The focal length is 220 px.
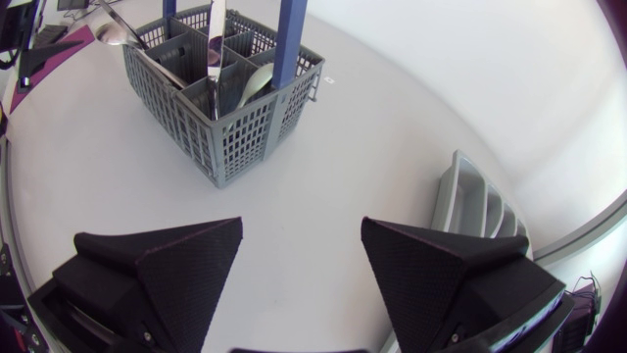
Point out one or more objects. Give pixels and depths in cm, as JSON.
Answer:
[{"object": "organizer", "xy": [470, 200], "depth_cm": 31.2}]

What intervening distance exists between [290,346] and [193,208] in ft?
0.594

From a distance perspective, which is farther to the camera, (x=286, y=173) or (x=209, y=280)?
(x=286, y=173)

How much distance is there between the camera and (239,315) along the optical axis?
0.177 m

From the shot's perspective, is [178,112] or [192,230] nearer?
[192,230]

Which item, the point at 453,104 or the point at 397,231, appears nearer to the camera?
the point at 397,231

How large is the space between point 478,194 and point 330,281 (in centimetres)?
29.5

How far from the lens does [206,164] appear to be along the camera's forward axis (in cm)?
20.4

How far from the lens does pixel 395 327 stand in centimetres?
7.0

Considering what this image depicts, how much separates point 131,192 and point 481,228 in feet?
1.562

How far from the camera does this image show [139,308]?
35mm

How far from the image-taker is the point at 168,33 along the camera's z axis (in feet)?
0.756

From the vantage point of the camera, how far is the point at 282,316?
0.187m

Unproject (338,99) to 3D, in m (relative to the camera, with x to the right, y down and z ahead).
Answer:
(0.060, -0.116, 0.379)

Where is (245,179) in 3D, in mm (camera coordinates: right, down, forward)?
(-70, 17, 256)

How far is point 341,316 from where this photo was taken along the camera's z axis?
0.200m

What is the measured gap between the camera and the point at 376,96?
1.379 ft

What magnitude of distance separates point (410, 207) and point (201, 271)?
0.304m
